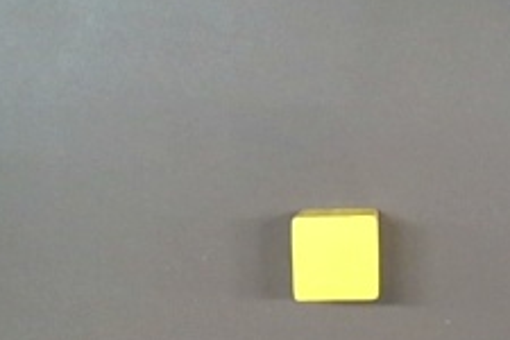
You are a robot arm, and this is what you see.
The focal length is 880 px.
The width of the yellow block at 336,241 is 2.0 inches.
